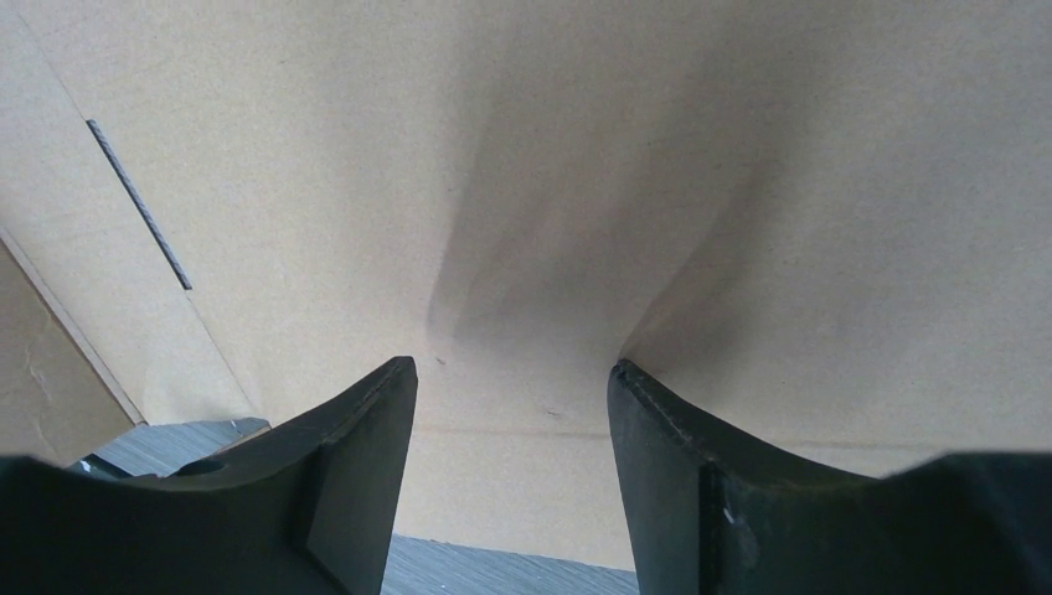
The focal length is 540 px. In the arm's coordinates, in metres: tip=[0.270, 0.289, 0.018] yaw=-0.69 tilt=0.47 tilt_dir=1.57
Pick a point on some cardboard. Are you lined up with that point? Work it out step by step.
Cardboard: pixel (516, 191)
Where the gripper would land: (518, 351)
Error right in the image: about 0.001 m
Error up in the image: about 0.049 m
Image right, in the arm's axes = (cos(yaw), sin(yaw)) = (cos(-0.69), sin(-0.69)) = (0.771, -0.637)
Image up, in the arm's axes = (-sin(yaw), cos(yaw)) = (0.637, 0.771)
Move = error right * image right + error up * image up = 0.001 * (0.771, -0.637) + 0.049 * (0.637, 0.771) = (0.032, 0.037) m
Goal = tip + move = (0.270, 0.289) + (0.032, 0.037) = (0.302, 0.326) m
Length of the move = sqrt(0.032^2 + 0.037^2) = 0.049 m
Lined up (within 0.02 m)? 0.049 >= 0.02, so no
